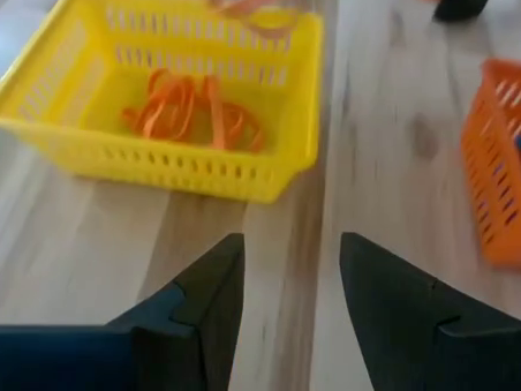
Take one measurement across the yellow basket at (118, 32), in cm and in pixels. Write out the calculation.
True span ≈ 15.0 cm
Edges: (13, 66), (317, 113)
Span in the image = √((317 − 13)² + (113 − 66)²) = 308 px
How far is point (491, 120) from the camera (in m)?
0.196
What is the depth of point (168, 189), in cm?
21.5
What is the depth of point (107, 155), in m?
0.180
